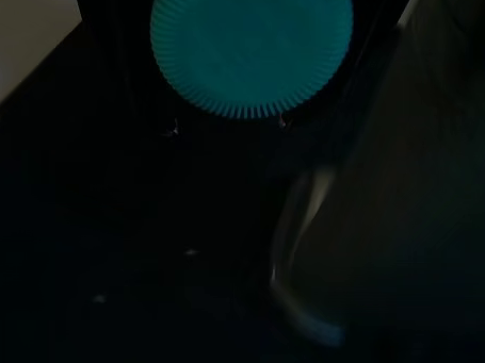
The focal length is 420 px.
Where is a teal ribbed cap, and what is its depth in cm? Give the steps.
Position in the image: (252, 13)
Opposite edges: (151, 15), (352, 15)
Apparent span = 352 − 151 = 201 px
Actual span ≈ 3.2 cm
Distance from the camera = focal length × actual span / apparent span = 420 × 3.2 / 201 = 6.7 cm
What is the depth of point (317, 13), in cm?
6.5
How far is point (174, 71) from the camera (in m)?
0.07
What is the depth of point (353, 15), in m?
0.07
